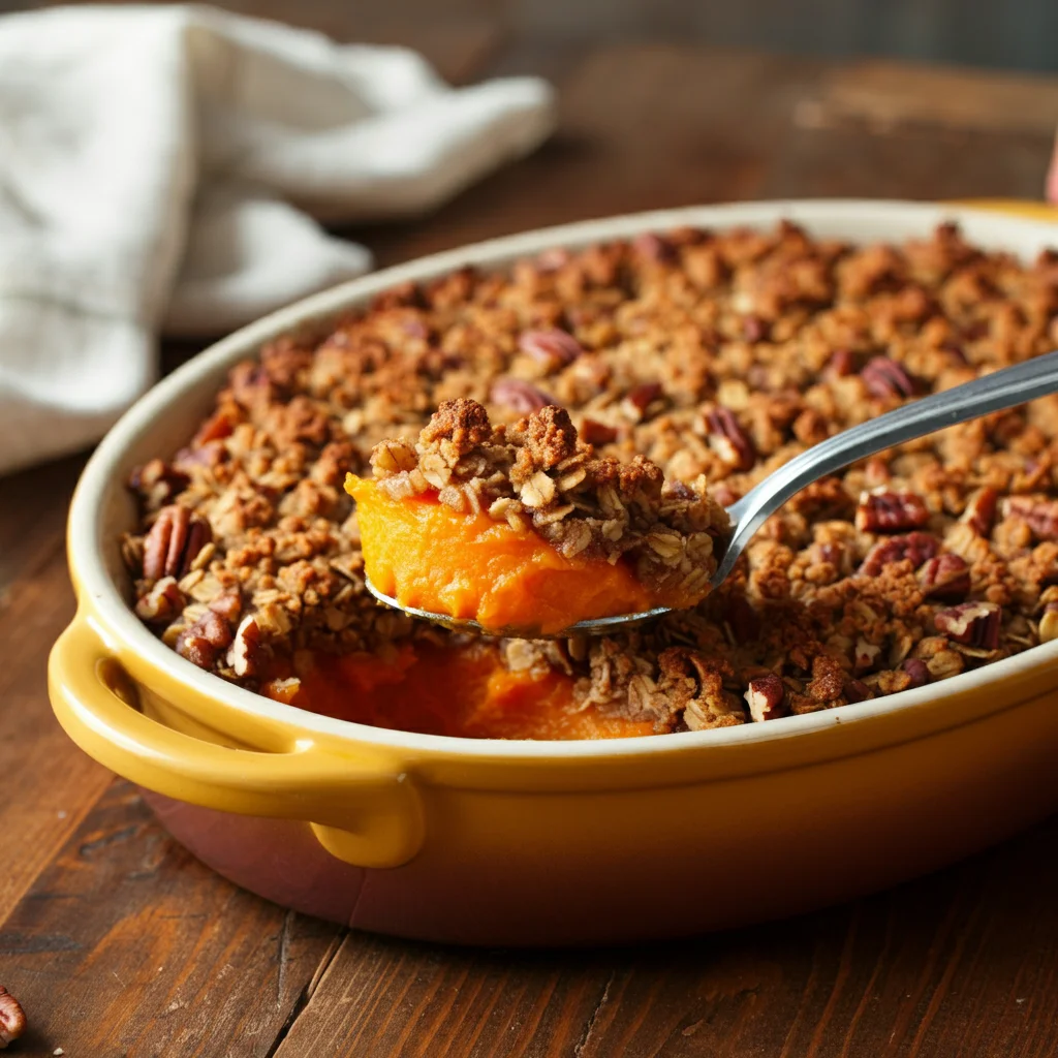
Need depth of the orange sweet potato scoop at (530, 526) from the camera.
Answer: From the lens, the orange sweet potato scoop at (530, 526) is about 461 millimeters away.
Out of the pecan piece at (900, 552) and the dish handle at (225, 773), which one is the farther away?
Answer: In this photo, of the pecan piece at (900, 552) and the dish handle at (225, 773), the more distant one is the pecan piece.
Please, the length of the orange sweet potato scoop at (530, 526)?
Answer: From one end to the other, the orange sweet potato scoop at (530, 526) is roughly 75 millimeters.
